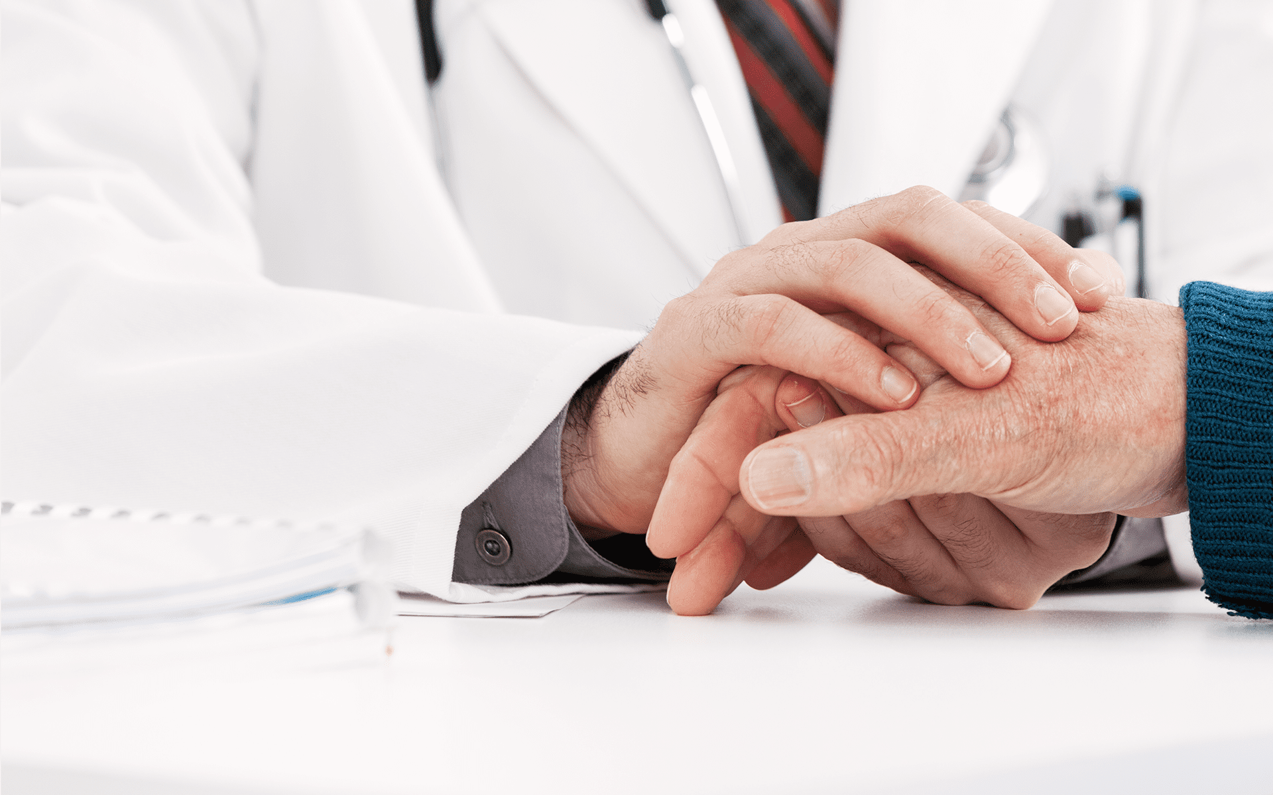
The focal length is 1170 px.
**Let's figure out how wide the gray shirt cuff at <542, 530> is. In inches, please. Format: JSON**
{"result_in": 2.6}

**How far is the gray shirt cuff at <542, 530> from where the picture was taken, in inches? Format: JSON**
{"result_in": 14.1}

